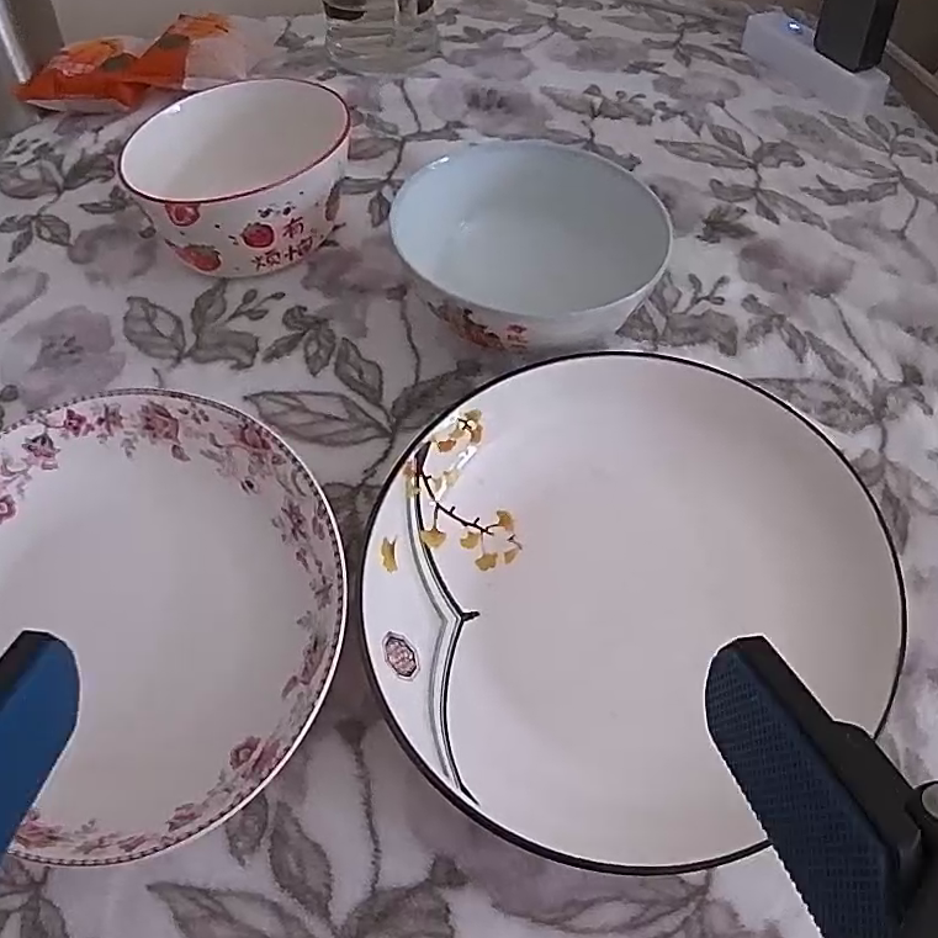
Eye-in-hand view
Tell me: right or left, which way does the flowered plate located at [149, 529] have to move to be centred across the width of the photo? Right
Keeping the white bowl located at [533, 245] where it is, which way must the flowered plate located at [149, 529] be moved to reach it, right or left? Right
In the robot's view, is the white bowl located at [533, 245] narrower than 60 millimeters? No
